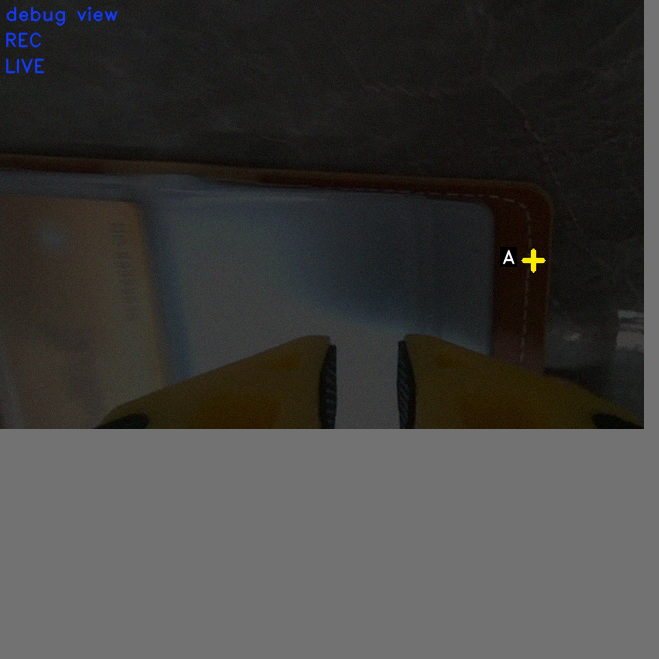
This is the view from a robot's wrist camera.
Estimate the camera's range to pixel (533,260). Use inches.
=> 3.9 inches.
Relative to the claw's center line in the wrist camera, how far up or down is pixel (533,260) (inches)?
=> Up by 0.5 inches.
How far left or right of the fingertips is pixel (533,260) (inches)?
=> Right by 1.2 inches.
